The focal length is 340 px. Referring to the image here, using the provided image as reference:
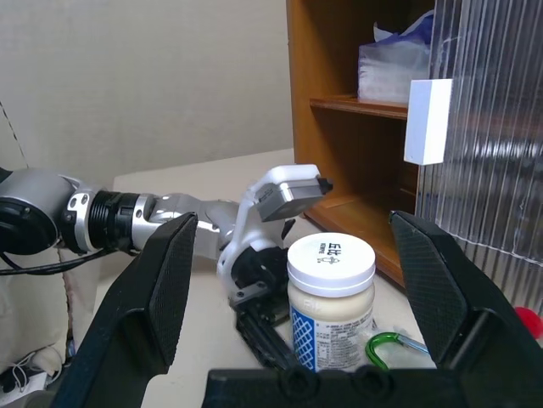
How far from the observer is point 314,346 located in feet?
0.69

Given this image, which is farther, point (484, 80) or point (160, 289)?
point (484, 80)

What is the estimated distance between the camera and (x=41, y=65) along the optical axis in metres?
0.80

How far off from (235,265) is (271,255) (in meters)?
0.03

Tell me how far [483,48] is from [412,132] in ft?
0.20

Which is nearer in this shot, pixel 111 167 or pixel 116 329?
pixel 116 329

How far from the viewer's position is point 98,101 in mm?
856

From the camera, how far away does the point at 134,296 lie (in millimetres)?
71

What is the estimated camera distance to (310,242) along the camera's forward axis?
223 millimetres

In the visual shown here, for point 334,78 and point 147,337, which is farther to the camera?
point 334,78

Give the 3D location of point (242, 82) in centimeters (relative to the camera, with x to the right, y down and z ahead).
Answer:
(-6.2, -34.6, 92.7)

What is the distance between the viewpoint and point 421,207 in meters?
0.26

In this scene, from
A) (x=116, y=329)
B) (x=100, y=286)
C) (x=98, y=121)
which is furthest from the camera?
(x=98, y=121)

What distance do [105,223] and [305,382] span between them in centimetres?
27.5

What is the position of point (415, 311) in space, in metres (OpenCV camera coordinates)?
(0.042, 0.030, 0.093)

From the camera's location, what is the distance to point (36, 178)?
11.17 inches

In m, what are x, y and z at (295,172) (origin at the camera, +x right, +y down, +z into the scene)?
(0.022, -0.023, 0.231)

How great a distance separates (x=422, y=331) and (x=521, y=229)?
154 mm

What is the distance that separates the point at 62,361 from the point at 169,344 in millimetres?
1210

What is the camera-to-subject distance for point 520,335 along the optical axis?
62 mm

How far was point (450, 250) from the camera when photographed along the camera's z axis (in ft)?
0.27

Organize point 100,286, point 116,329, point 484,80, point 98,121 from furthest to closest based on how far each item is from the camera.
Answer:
point 98,121 > point 100,286 > point 484,80 > point 116,329

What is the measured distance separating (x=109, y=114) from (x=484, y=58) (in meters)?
0.88
